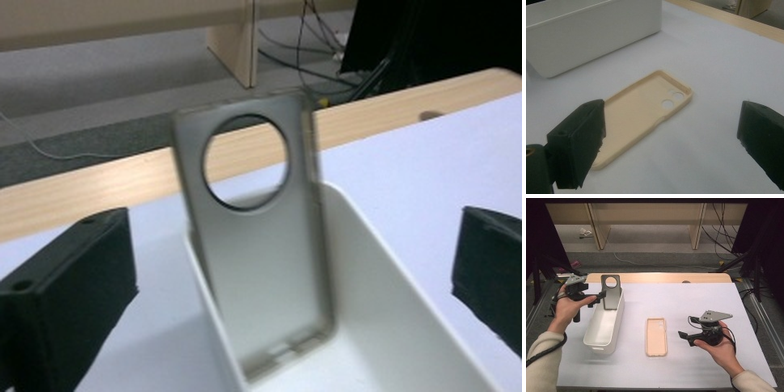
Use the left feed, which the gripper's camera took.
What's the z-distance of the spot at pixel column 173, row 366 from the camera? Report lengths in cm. approximately 22.4 cm
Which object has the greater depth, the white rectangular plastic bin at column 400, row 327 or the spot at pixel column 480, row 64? the spot at pixel column 480, row 64
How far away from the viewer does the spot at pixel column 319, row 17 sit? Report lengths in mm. approximately 1654 mm
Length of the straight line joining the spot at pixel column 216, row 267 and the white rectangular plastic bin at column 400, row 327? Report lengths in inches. approximately 4.0 in
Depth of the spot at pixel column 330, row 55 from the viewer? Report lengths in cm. approximately 203.2 cm
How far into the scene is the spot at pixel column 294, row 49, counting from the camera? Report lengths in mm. approximately 2072 mm
